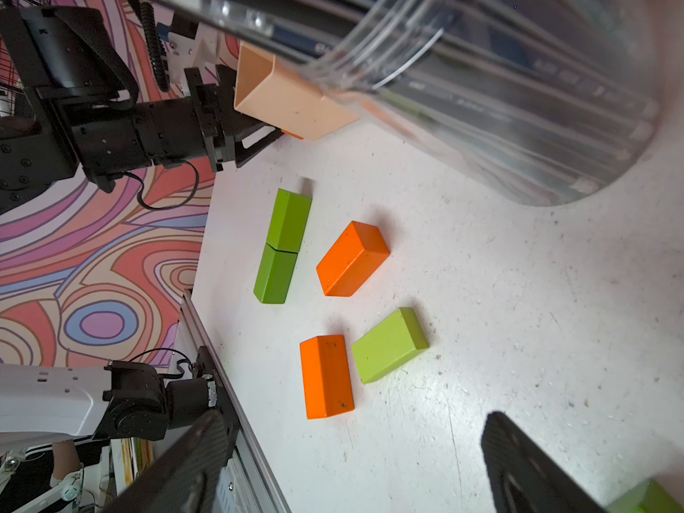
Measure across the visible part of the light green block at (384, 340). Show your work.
True size ≈ 3.1 cm
Edge pixels: (375, 327), (400, 365)
Size in the image = sqrt((400 - 375)^2 + (365 - 327)^2) = 45 px
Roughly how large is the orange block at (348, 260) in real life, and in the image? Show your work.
True size ≈ 6.7 cm
Edge pixels: (323, 289), (378, 229)
Size in the image = sqrt((378 - 323)^2 + (289 - 229)^2) = 81 px
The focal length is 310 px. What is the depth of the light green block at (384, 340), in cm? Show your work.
Distance = focal length * true size / size in the image = 310 * 3.1 / 45 = 21.4 cm
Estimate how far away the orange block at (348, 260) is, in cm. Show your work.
Distance = focal length * true size / size in the image = 310 * 6.7 / 81 = 25.6 cm
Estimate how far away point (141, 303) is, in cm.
67.6
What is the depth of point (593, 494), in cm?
14.2
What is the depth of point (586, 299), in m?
0.15
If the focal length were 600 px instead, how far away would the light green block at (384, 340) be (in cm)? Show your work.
Distance = focal length * true size / size in the image = 600 * 3.1 / 45 = 41.3 cm
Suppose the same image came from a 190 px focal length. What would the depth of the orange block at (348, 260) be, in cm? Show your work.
Distance = focal length * true size / size in the image = 190 * 6.7 / 81 = 15.7 cm
